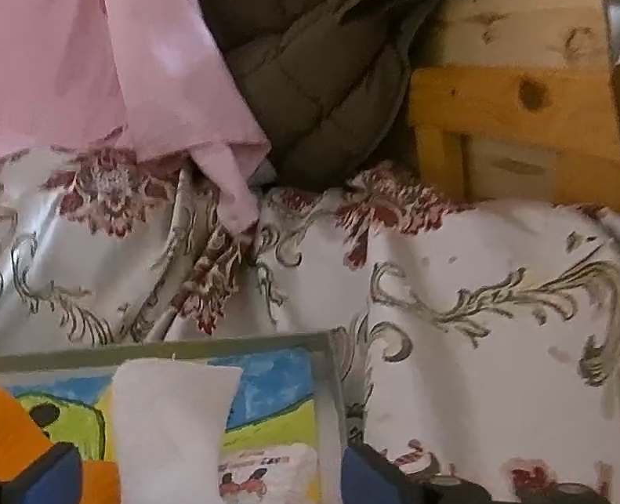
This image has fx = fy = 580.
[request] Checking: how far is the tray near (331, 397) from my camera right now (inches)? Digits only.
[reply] 12.9
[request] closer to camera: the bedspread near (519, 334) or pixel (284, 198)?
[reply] bedspread near (519, 334)
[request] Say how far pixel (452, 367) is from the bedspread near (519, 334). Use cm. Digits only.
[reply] 3.9
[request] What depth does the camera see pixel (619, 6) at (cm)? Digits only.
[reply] 33.2
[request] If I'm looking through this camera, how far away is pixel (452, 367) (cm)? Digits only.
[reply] 26.7
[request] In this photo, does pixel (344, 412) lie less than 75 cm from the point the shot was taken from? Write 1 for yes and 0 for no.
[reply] 1
